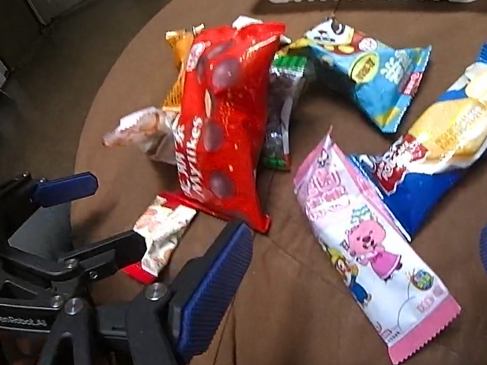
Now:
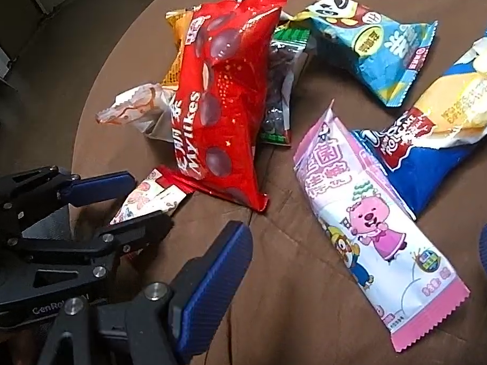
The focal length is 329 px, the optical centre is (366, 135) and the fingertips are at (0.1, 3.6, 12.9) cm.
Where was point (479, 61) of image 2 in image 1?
[471, 87]
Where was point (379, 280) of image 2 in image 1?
[377, 298]
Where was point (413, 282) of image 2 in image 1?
[408, 300]
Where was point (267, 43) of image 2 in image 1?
[267, 71]
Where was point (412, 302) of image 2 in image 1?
[407, 318]
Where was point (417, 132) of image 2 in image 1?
[412, 157]
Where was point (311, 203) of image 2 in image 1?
[311, 226]
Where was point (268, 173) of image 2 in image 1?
[269, 195]
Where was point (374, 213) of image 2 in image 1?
[372, 236]
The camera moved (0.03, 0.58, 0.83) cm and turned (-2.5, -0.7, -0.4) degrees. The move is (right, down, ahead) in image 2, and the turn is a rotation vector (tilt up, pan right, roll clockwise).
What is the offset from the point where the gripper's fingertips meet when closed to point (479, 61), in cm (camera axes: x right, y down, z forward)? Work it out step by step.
Same point in image 1: (471, 87)
Lens distortion: too large to triangulate
Estimated depth ≈ 17.2 cm
Right of the camera ≈ 6.3 cm
Down from the camera ≈ -4.1 cm
Offset = (right, down, depth) − fingertips = (6.3, -4.1, 17.2) − (0.1, 3.6, 12.9) = (6.2, -7.7, 4.3) cm
If I closed now, would that point be between the fingertips? no
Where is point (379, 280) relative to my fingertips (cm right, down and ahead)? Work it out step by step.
Same point in image 1: (377, 298)
Lens distortion: too large to triangulate
Estimated depth ≈ 12.3 cm
Right of the camera ≈ 0.5 cm
Down from the camera ≈ 5.8 cm
Offset = (right, down, depth) − fingertips = (0.5, 5.8, 12.3) − (0.1, 3.6, 12.9) = (0.4, 2.2, -0.6) cm
If I closed now, would that point be between the fingertips? no
